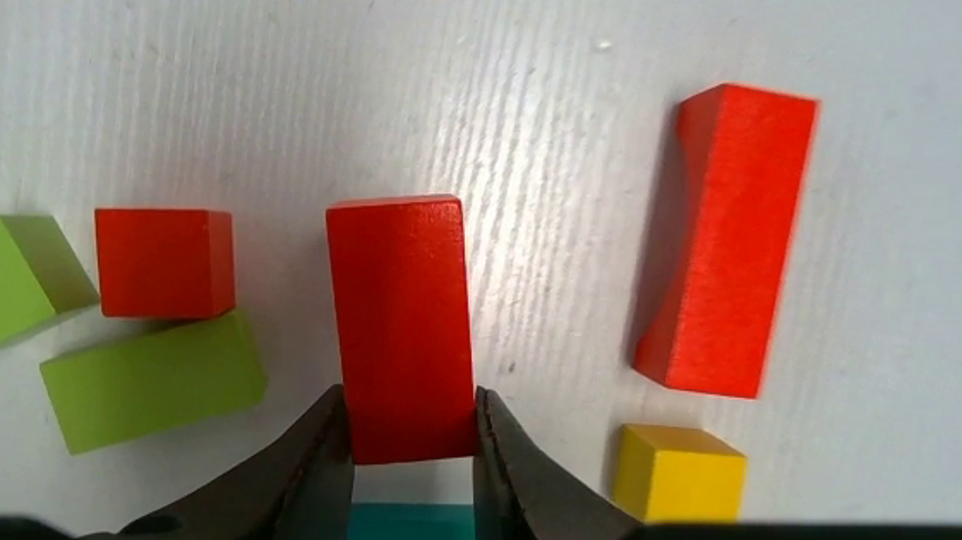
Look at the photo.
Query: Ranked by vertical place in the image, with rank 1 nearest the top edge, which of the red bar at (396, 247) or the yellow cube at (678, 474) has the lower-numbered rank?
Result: The red bar.
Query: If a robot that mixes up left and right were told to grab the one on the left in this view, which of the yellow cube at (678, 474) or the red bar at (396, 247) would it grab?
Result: The yellow cube.
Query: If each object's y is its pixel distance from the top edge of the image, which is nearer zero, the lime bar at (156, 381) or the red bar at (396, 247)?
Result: The red bar.
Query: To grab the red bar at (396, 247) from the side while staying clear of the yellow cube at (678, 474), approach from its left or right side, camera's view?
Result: Left.
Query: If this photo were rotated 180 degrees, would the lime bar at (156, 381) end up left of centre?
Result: No.
